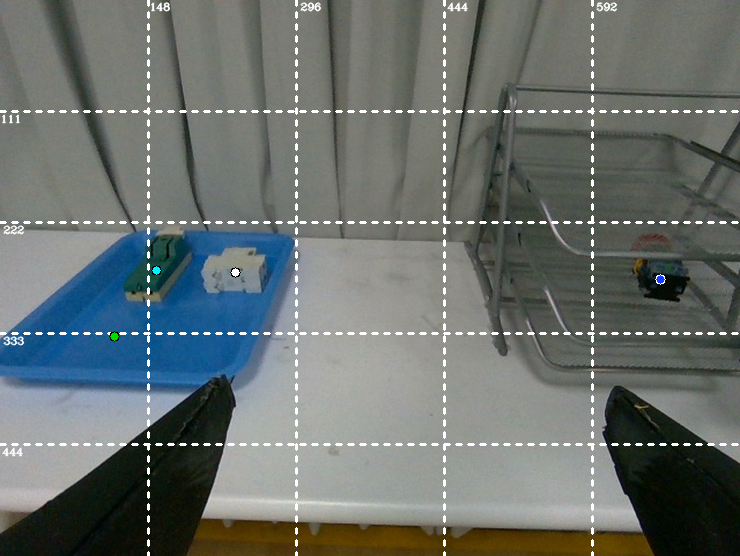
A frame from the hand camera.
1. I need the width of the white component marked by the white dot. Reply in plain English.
The width across the white component marked by the white dot works out to 8.0 centimetres.
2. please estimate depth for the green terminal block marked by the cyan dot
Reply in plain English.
From the lens, the green terminal block marked by the cyan dot is about 59.9 centimetres away.
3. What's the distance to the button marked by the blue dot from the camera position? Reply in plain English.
The distance from the camera to the button marked by the blue dot is 52.2 centimetres.
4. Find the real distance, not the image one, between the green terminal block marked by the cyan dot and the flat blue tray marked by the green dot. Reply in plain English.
The real-world distance between the green terminal block marked by the cyan dot and the flat blue tray marked by the green dot is approximately 10.6 centimetres.
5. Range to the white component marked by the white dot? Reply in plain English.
The depth of the white component marked by the white dot is 58.9 centimetres.
